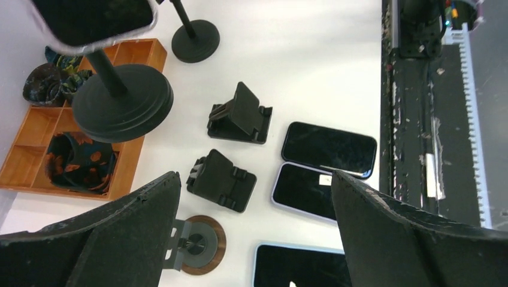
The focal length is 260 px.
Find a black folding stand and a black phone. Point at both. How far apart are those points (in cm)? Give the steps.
Black folding stand: at (122, 101), depth ≈ 28.9 cm
Black phone: at (302, 188), depth ≈ 42.1 cm
Difference across the image ≈ 25.3 cm
Depth difference = 42.1 - 28.9 = 13.2 cm
Straight-line distance = sqrt(difference across the image^2 + depth difference^2) = sqrt(25.3^2 + 13.2^2) = 28.5 cm
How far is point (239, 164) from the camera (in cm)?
46.6
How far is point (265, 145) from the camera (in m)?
0.47
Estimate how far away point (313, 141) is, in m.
0.45
